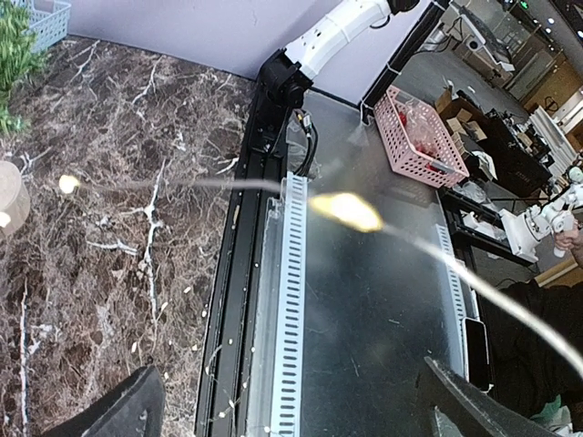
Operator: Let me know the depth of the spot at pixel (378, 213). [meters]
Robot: 0.594 meters
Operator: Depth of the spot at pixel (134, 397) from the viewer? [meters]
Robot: 0.068 meters
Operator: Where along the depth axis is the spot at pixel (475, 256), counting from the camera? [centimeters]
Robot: 66.5 centimeters
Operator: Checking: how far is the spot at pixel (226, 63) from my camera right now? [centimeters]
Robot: 71.8 centimeters
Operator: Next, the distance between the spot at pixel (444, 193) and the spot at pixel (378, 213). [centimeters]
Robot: 25.9 centimeters
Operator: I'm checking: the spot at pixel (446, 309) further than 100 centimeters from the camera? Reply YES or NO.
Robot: NO
